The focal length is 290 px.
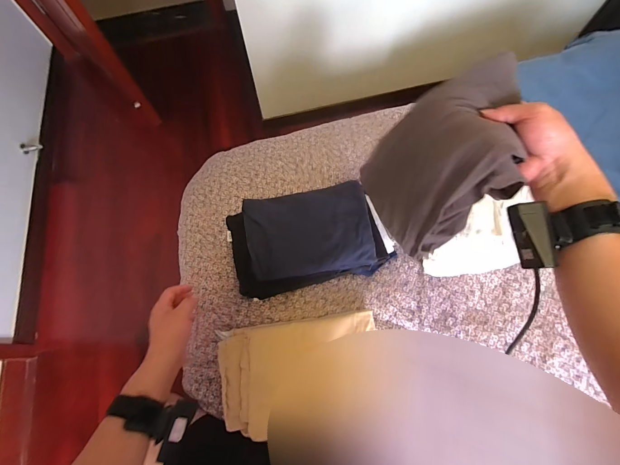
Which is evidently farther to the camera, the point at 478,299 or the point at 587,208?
the point at 478,299

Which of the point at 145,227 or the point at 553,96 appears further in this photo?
the point at 145,227

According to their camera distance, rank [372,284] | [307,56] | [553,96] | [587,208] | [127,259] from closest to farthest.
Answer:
[587,208], [372,284], [553,96], [127,259], [307,56]

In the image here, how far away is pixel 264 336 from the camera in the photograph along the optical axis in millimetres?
520

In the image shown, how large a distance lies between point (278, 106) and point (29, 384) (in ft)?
4.624

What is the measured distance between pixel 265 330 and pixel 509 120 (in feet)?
1.556

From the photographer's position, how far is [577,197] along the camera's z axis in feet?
0.990

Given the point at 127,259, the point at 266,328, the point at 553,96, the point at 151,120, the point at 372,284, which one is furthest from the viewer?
the point at 151,120

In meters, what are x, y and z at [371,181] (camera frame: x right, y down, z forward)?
(0.104, -0.086, 0.493)

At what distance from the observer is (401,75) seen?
138.5 cm

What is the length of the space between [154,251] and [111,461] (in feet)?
3.032

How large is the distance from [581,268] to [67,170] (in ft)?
5.797

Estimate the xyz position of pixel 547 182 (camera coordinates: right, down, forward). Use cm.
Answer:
(26.2, -5.6, 32.1)

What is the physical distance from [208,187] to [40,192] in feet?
3.797

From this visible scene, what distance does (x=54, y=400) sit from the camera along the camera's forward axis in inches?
39.86

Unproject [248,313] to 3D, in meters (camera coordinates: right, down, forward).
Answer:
(-0.121, 0.161, 0.576)

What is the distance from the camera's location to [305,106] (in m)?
1.372

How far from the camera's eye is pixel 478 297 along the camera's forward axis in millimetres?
579

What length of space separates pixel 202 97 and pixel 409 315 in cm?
143.7

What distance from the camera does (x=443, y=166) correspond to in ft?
1.199

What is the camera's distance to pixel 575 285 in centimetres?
29.0

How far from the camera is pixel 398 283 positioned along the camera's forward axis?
0.597m

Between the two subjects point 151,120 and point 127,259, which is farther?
point 151,120
